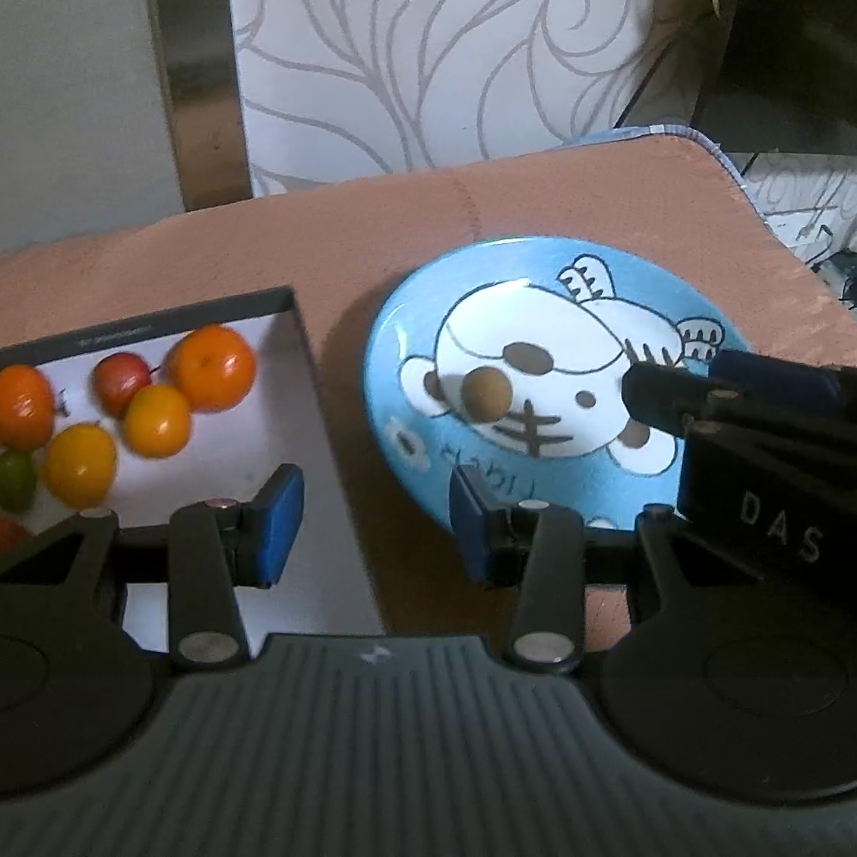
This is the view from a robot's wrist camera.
Operator: What's the minimum gripper opening that fits around the small brown round fruit?
Robot: 2.3 centimeters
Operator: What's the minimum gripper opening that fits around the large orange mandarin?
Robot: 3.8 centimeters
Operator: Checking: how far is the large orange mandarin at (212, 366) from the rounded table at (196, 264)?
Robot: 12.4 centimeters
Operator: Estimate how far from the lens the small brown round fruit is.
Robot: 25.0 centimeters
Operator: What distance separates the rounded table from the camera?
Robot: 34.6 centimeters
